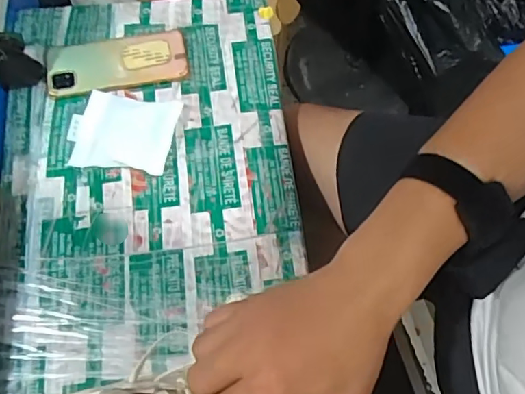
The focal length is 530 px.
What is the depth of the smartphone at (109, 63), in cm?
64.8
